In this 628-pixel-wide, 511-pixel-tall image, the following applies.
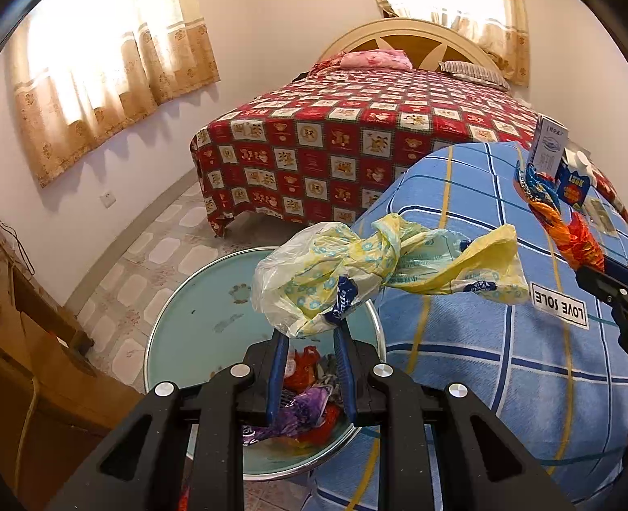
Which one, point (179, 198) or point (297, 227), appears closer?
point (297, 227)

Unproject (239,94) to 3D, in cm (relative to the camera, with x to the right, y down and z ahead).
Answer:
(-69.5, -152.2, 193.2)

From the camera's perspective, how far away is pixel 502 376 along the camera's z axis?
0.126 m

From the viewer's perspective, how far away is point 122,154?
1126 mm

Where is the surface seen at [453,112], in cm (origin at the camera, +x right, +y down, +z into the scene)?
(41.3, -42.5, 57.3)

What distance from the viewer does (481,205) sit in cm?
26.0

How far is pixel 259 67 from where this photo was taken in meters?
2.022

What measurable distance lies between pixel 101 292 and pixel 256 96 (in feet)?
7.408

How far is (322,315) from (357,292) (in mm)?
18

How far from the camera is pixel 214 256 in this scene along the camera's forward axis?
1151 mm

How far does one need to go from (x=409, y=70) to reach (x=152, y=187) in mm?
2127

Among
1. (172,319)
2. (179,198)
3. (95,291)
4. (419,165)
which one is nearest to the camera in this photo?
(172,319)

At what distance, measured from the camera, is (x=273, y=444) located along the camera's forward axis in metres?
0.241

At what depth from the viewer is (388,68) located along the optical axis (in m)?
1.518

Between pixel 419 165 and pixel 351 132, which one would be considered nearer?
pixel 419 165

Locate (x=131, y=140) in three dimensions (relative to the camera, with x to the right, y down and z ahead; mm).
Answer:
(-1152, -738, 1150)

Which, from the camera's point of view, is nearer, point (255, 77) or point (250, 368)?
point (250, 368)

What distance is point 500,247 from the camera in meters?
0.098

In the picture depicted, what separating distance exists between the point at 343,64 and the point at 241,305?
210.7 cm

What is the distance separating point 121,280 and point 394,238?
60.02 inches

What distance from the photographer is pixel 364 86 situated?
0.949 meters

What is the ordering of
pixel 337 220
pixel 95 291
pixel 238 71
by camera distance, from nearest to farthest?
pixel 337 220 → pixel 95 291 → pixel 238 71

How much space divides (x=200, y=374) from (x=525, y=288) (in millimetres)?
326
